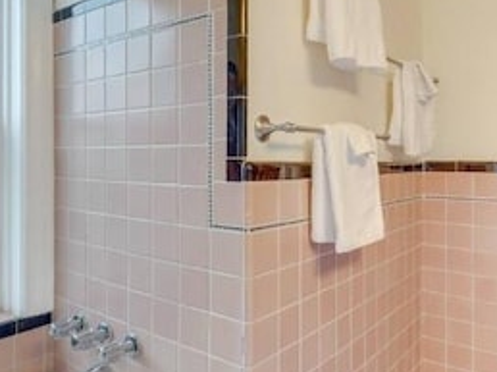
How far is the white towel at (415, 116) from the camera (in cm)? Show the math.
Edge pixels: (416, 61), (408, 158)
Real span ≈ 37.4 cm
Apparent span = √((416 - 408)² + (158 - 61)²) = 97 px
Focal length ≈ 480 px
Distance = focal length · real span / apparent span = 480 · 37.4 / 97 = 185.1 cm
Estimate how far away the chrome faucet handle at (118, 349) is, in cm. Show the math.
Edge pixels: (98, 356), (138, 342)
Real span ≈ 12.9 cm
Apparent span = √((138 - 98)² + (356 - 342)²) = 42 px
Distance = focal length · real span / apparent span = 480 · 12.9 / 42 = 147.4 cm
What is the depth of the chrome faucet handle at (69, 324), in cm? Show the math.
Edge pixels: (50, 334), (87, 321)
Real span ≈ 12.7 cm
Apparent span = √((87 - 50)² + (334 - 321)²) = 39 px
Distance = focal length · real span / apparent span = 480 · 12.7 / 39 = 156.3 cm
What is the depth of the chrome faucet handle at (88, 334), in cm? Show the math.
Edge pixels: (70, 345), (110, 327)
Real span ≈ 14.0 cm
Apparent span = √((110 - 70)² + (345 - 327)²) = 44 px
Distance = focal length · real span / apparent span = 480 · 14.0 / 44 = 152.7 cm
